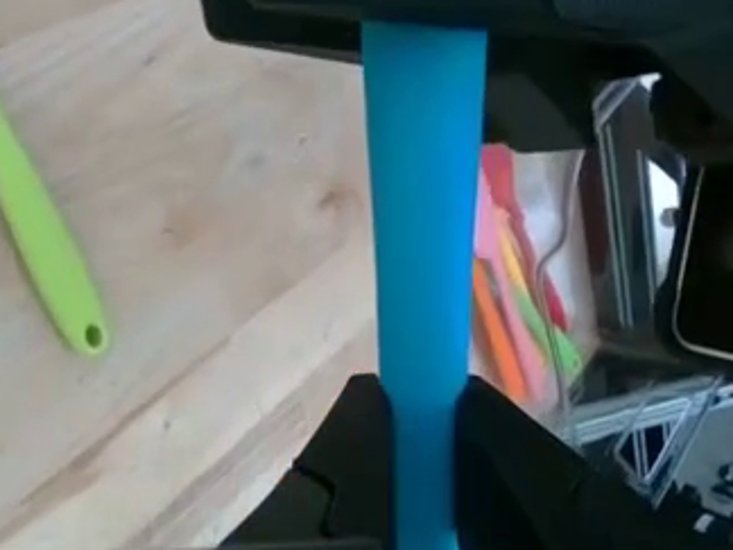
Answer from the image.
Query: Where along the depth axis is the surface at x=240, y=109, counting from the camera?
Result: approximately 30.2 centimeters
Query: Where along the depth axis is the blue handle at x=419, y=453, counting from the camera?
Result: approximately 8.0 centimeters
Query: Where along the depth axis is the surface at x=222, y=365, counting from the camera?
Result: approximately 31.6 centimeters
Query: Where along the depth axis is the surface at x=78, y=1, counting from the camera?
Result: approximately 24.6 centimeters
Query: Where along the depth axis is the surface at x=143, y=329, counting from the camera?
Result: approximately 28.4 centimeters
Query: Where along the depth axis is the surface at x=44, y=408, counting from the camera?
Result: approximately 26.0 centimeters
